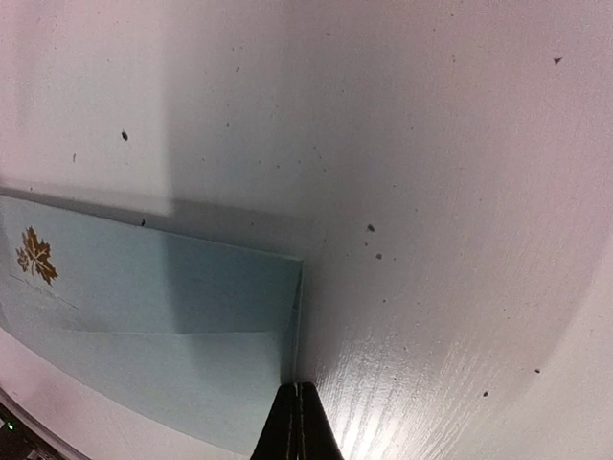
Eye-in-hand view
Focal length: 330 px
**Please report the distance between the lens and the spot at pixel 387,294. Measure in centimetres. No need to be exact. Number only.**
7

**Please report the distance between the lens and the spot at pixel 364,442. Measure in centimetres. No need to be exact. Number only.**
10

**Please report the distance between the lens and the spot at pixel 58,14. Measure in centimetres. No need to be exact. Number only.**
6

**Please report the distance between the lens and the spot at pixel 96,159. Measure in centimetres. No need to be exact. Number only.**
8

